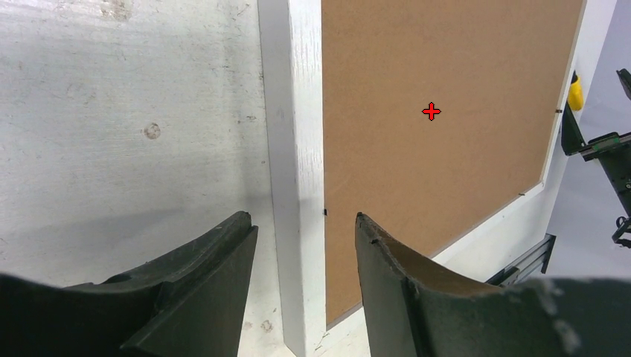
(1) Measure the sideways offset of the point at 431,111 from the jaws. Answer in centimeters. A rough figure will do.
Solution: It comes to 9 cm to the right.
